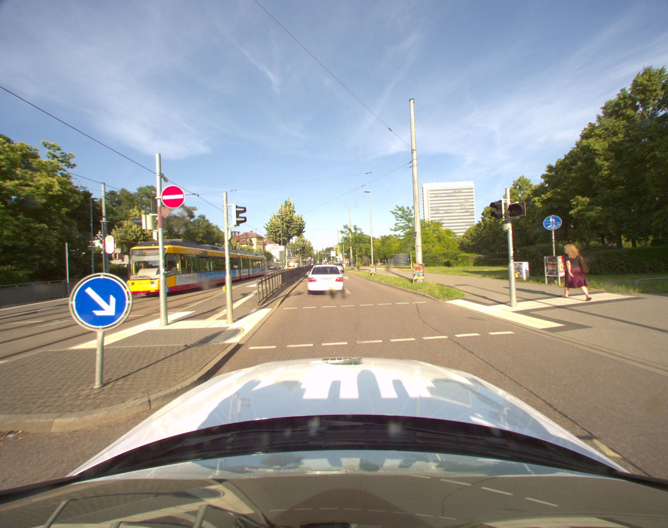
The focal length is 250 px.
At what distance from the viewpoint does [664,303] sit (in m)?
6.08

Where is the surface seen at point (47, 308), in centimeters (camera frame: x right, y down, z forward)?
(-1194, 187, 1023)

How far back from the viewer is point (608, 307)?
626 centimetres

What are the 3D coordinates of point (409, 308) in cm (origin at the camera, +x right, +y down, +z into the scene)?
(232, 147, 815)

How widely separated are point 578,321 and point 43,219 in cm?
3525

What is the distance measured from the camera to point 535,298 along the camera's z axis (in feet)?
26.2

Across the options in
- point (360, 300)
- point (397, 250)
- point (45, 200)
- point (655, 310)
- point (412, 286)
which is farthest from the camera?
point (397, 250)

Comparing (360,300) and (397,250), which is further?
(397,250)

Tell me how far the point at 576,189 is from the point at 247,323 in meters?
27.5

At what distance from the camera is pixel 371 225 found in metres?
25.8

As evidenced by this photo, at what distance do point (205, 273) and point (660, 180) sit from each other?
28.4 metres

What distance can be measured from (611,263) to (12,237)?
128ft

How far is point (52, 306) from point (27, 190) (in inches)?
539

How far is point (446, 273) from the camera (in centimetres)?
2125

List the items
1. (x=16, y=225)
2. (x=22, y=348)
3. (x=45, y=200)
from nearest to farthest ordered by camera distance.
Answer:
(x=22, y=348), (x=16, y=225), (x=45, y=200)

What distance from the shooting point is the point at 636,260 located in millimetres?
13635

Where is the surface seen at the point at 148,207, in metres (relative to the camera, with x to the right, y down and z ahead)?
(-29.18, -8.32, 38.25)

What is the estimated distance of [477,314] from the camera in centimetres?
683

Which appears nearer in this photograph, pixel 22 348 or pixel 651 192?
pixel 22 348

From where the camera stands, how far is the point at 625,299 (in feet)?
22.7

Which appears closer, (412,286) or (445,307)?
(445,307)

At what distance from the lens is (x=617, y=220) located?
58.8 feet

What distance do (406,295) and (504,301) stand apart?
3834 mm
